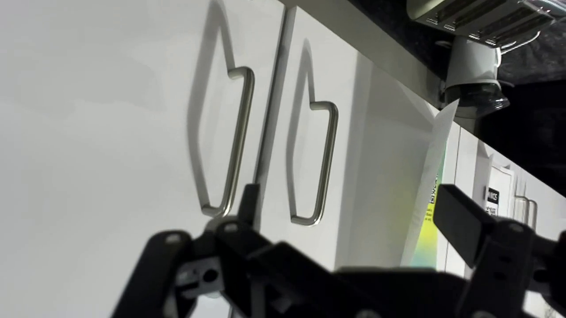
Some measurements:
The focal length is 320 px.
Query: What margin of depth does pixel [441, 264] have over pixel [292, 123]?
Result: 22.8 cm.
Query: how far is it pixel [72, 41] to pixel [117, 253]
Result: 12.6 cm.
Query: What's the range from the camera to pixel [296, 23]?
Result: 27.9 cm.
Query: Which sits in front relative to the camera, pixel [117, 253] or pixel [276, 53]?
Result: Pixel [117, 253].
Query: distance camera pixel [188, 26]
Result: 22.6 cm.
